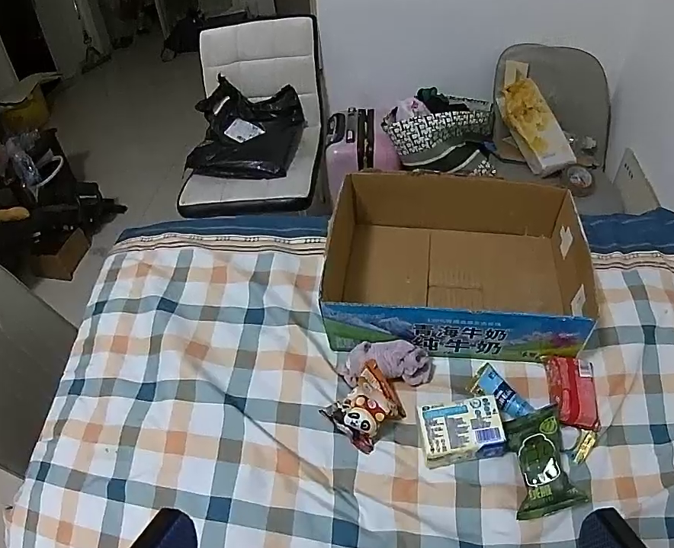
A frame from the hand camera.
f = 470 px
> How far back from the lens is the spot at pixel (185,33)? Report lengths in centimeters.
Estimated at 350.8 centimeters.
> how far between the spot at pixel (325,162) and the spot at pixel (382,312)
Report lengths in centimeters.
About 101.2 centimeters apart.
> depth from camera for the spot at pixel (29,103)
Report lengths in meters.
It's 2.899 meters away.
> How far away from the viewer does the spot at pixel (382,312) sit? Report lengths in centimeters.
That's 52.1 centimeters.
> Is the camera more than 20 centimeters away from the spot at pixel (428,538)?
yes
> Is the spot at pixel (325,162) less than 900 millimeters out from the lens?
no
